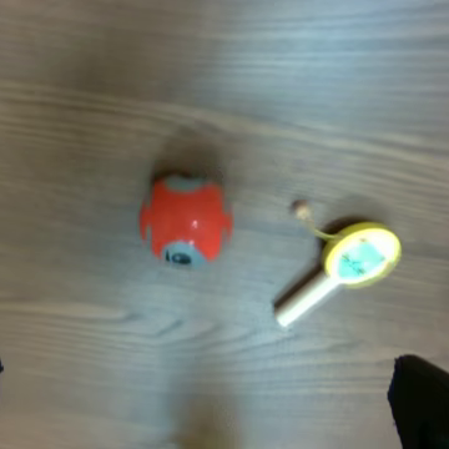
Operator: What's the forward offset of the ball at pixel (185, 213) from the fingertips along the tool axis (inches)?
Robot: Around 5.3 inches forward.
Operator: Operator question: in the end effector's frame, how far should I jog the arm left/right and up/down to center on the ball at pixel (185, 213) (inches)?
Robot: The gripper should go 0.2 inches left and 0.9 inches down.
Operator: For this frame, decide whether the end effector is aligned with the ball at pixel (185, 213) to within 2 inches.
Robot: Yes
